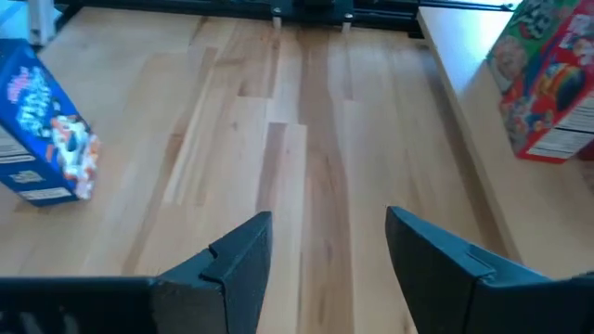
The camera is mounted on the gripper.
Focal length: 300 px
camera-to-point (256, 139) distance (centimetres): 32.9
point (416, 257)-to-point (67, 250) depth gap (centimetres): 16.6
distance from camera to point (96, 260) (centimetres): 24.4
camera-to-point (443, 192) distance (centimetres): 30.2
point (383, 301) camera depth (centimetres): 23.9
